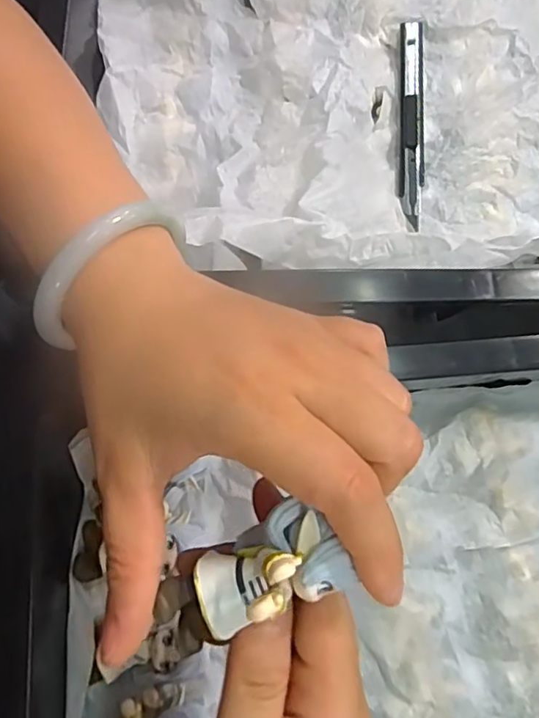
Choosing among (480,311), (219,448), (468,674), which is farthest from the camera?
(468,674)

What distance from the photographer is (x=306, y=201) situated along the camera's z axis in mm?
294

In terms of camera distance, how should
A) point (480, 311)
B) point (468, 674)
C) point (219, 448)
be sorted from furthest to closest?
point (468, 674)
point (480, 311)
point (219, 448)

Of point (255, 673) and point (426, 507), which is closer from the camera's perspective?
point (255, 673)

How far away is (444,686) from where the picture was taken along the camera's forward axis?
298 mm

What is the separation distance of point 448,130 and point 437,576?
0.254 meters

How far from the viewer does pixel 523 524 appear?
1.005ft

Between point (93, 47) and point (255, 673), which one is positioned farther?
point (93, 47)

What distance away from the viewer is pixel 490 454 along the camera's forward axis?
312 millimetres

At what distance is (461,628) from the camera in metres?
0.306

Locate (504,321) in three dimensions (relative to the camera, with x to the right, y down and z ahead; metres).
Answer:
(0.111, -0.020, 0.258)

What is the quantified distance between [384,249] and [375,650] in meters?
0.201

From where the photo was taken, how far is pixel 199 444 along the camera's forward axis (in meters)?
0.160

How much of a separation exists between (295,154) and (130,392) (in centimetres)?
20.2

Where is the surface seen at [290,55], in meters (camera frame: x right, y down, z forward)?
(0.014, -0.195, 0.323)

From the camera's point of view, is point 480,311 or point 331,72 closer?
point 480,311

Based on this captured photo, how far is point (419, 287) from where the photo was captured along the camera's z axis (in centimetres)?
25.9

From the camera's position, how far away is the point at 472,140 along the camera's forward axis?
0.317 metres

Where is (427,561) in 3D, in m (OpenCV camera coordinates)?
(0.082, 0.099, 0.305)

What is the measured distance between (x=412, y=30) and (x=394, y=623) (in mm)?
344

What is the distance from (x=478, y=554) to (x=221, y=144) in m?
0.269

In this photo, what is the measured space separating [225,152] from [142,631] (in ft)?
0.818

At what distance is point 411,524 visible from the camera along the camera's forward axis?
303mm
